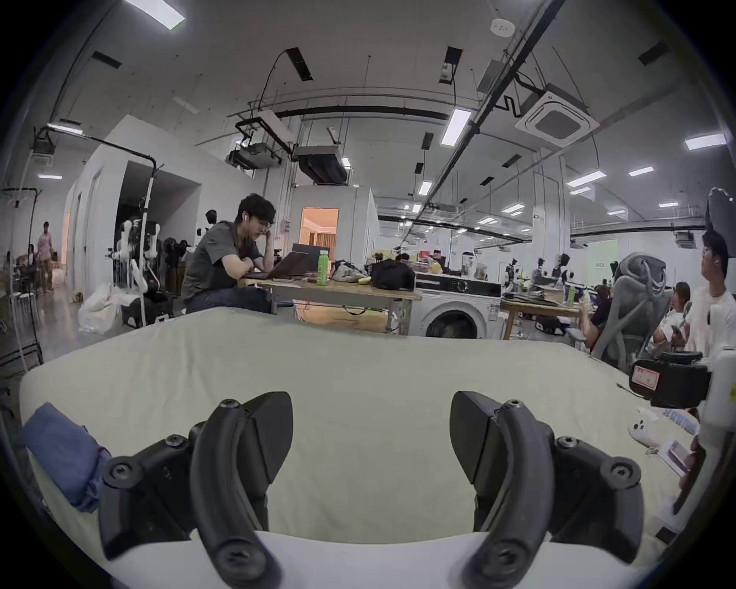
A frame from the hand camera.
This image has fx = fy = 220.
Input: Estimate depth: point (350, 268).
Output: 135.2 cm
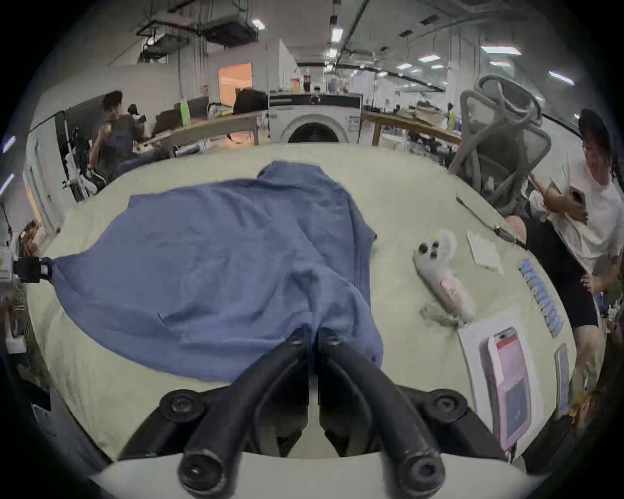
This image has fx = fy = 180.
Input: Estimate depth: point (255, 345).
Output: 14.3 cm
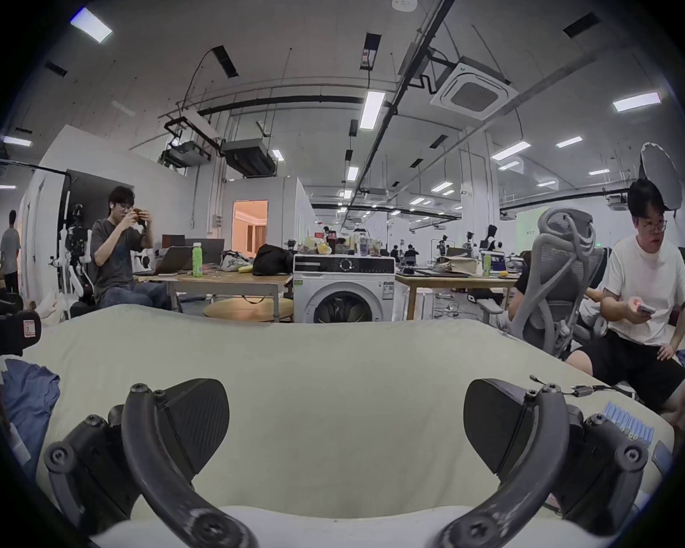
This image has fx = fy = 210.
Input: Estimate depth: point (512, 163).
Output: 497.0 cm
